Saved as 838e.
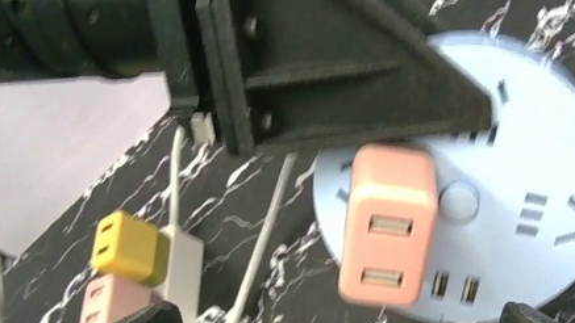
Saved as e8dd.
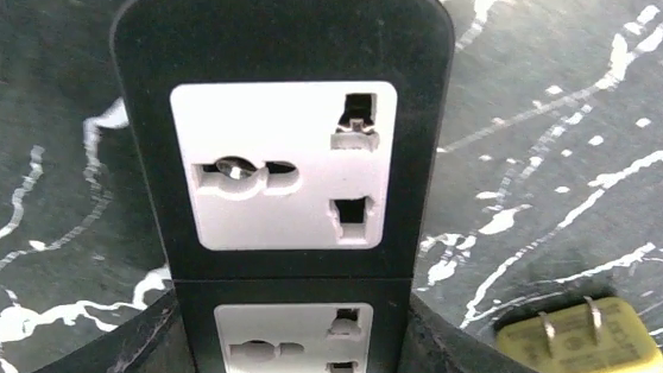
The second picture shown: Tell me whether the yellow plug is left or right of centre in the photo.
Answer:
right
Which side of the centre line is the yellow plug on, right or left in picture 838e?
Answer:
left
